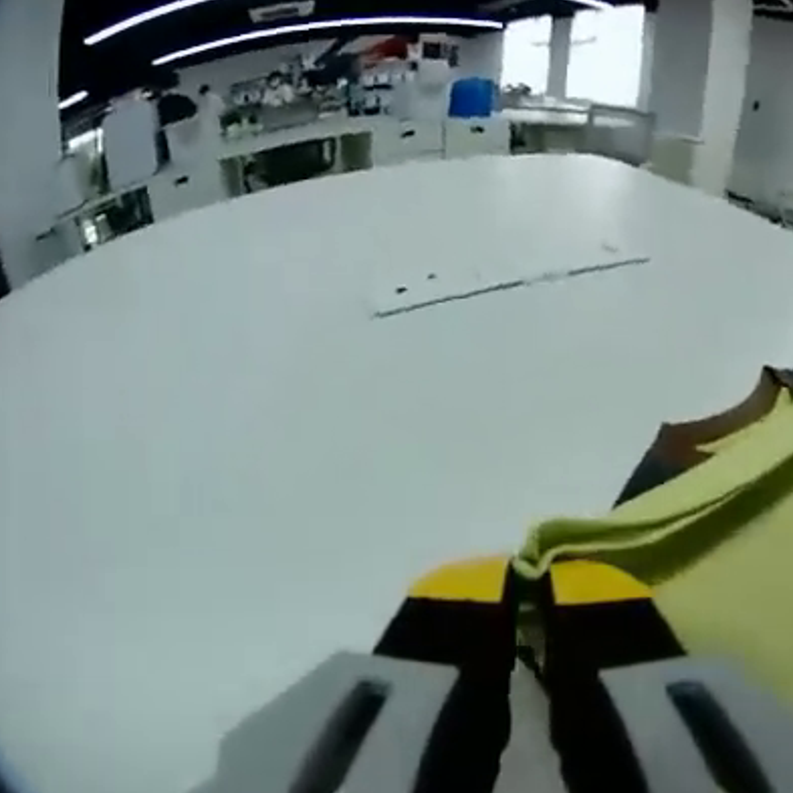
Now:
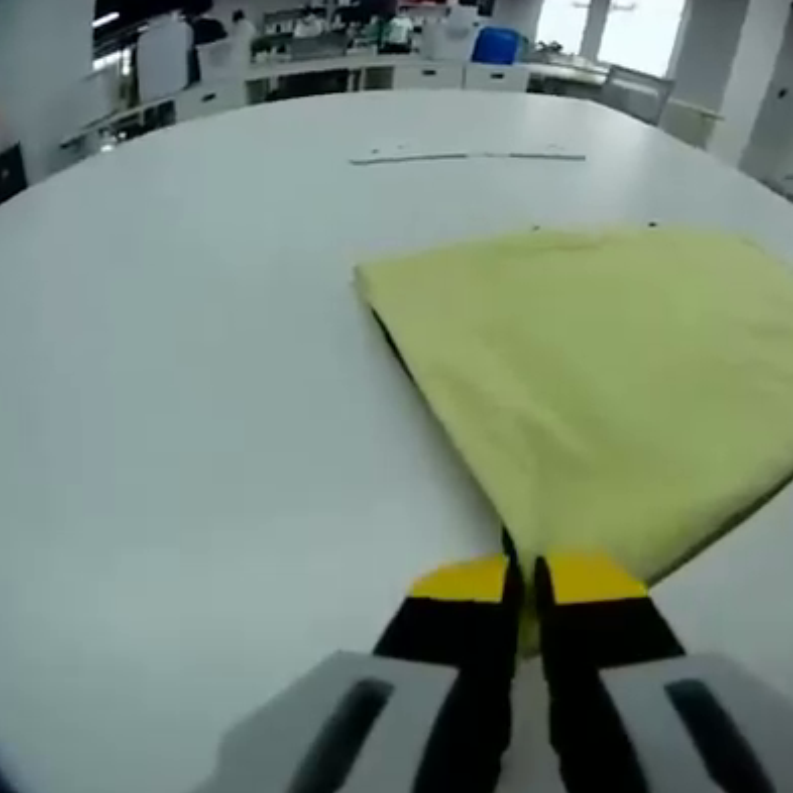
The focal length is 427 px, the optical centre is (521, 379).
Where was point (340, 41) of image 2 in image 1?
[309, 106]
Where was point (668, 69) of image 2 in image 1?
[640, 97]
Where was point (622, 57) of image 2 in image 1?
[591, 91]
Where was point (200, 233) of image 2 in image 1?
[185, 478]
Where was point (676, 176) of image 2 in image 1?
[739, 261]
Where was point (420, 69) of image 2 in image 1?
[398, 132]
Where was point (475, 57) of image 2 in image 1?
[452, 112]
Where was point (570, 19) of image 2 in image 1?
[532, 58]
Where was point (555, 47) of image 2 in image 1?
[524, 89]
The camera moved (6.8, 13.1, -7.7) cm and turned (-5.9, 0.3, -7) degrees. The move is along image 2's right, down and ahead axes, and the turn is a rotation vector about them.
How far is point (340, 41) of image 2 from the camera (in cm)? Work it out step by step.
Same point in image 1: (309, 106)
Lens distortion: too large to triangulate
Estimated depth ≈ 231.5 cm
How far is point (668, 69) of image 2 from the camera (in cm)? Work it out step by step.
Same point in image 1: (640, 97)
Lens distortion: too large to triangulate
Estimated depth ≈ 400.6 cm
